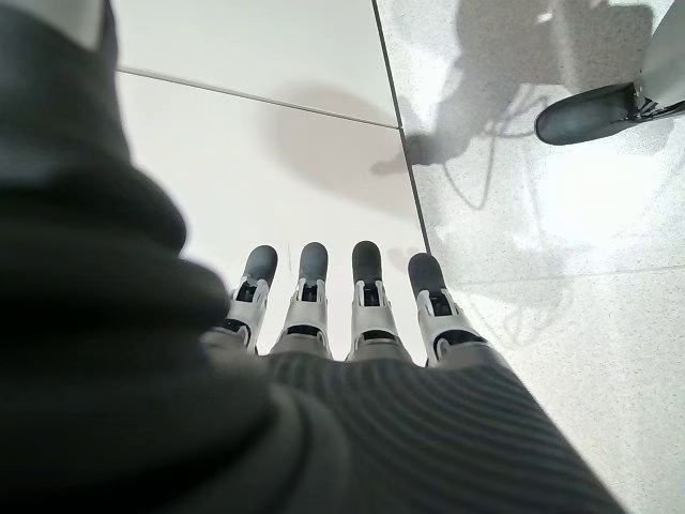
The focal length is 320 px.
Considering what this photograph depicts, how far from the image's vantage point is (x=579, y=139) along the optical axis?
0.42 metres

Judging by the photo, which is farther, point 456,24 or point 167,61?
point 456,24

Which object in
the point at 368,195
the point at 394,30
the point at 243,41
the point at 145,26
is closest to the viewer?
the point at 145,26

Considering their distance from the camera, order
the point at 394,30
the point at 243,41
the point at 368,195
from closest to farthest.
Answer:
the point at 243,41 < the point at 368,195 < the point at 394,30

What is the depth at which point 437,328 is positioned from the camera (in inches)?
3.70

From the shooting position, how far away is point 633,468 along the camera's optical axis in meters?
0.48

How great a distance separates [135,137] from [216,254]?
81 mm

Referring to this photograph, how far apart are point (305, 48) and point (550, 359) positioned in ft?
1.91

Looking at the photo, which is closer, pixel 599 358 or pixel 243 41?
pixel 243 41

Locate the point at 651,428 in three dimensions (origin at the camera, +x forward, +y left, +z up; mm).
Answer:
(459, -510, -256)

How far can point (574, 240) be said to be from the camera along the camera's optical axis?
46.8cm

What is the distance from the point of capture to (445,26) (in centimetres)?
49.4

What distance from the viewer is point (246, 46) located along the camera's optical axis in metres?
0.25

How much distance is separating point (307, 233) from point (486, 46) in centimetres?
43.9

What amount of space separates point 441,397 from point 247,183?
0.21 m

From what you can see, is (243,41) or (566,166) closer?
(243,41)

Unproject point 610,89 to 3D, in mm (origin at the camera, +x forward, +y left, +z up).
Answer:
(380, -365, 211)

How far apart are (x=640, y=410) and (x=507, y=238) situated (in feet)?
1.06

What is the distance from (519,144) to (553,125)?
0.06 metres

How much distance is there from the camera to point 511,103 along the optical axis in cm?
47.2

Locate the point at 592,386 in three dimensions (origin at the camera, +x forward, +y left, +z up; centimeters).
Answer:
(49.4, -43.9, -19.9)

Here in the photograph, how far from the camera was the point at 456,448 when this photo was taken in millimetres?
52

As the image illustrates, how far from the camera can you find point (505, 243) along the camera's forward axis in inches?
20.41
